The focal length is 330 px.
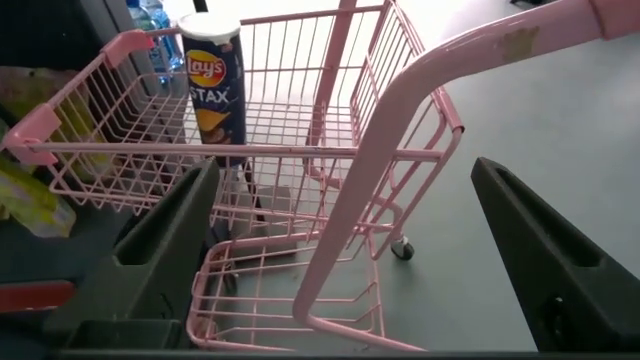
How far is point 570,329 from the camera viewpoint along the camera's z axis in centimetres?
7.3

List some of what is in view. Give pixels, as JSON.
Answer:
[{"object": "pink handle bar", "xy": [401, 130]}]

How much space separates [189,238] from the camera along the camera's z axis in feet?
0.321

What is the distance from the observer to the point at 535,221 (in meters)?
0.090

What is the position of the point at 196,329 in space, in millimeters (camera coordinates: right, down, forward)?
(-288, 358, 786)

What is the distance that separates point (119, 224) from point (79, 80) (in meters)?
0.227

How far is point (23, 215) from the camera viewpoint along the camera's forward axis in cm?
48.3

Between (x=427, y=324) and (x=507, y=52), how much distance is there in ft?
2.861

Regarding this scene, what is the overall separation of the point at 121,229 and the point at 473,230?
101.9 cm

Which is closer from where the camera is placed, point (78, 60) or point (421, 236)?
point (78, 60)

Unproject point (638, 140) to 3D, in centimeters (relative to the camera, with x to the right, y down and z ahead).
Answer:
(142.2, -17.5, 144.3)

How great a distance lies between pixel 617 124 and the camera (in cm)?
152.1

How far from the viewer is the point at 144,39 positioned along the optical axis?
54.6 centimetres

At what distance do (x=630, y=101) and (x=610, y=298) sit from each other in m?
2.219

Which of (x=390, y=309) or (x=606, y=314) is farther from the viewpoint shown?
(x=390, y=309)

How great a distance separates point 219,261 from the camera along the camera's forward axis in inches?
36.48

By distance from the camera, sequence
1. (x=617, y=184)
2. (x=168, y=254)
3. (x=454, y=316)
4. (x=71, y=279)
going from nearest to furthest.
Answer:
1. (x=168, y=254)
2. (x=71, y=279)
3. (x=454, y=316)
4. (x=617, y=184)

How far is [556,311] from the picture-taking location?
77 mm
